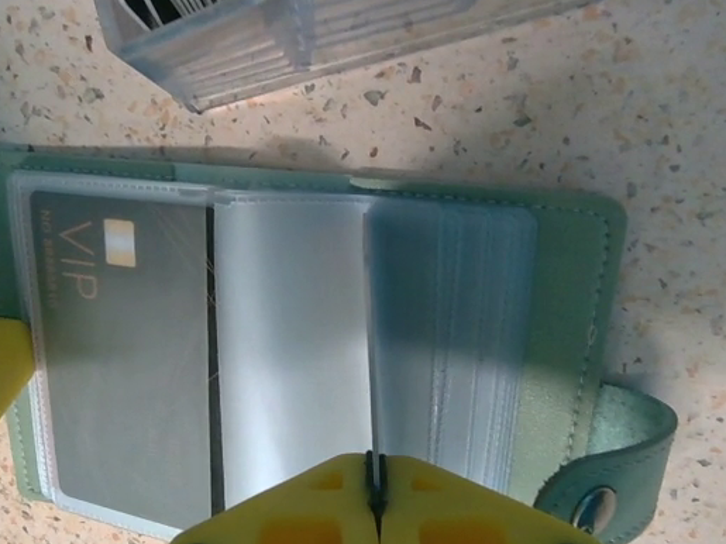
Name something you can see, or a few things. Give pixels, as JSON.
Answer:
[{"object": "clear sleeve", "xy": [293, 345]}]

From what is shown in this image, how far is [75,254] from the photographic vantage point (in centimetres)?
14.6

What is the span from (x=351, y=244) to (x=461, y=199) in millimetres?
26

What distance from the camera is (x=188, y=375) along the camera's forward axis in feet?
0.46

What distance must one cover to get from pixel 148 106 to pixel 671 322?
129mm

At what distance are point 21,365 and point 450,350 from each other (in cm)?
11.4

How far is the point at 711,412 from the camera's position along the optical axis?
118 mm

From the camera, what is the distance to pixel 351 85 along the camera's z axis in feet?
0.40

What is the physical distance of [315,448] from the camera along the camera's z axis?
13.2cm

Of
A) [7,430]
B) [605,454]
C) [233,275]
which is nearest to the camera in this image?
[605,454]

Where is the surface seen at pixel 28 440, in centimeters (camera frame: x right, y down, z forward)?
(-10.3, 5.2, 16.9)

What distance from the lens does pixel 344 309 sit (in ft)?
0.41

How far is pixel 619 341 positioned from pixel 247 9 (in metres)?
0.10

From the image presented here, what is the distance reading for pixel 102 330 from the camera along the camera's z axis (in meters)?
0.15

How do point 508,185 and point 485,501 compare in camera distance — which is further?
point 508,185

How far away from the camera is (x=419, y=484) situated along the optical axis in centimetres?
8.0

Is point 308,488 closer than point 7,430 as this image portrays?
Yes

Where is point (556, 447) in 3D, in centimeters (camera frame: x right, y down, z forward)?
(4.5, 4.1, 12.6)
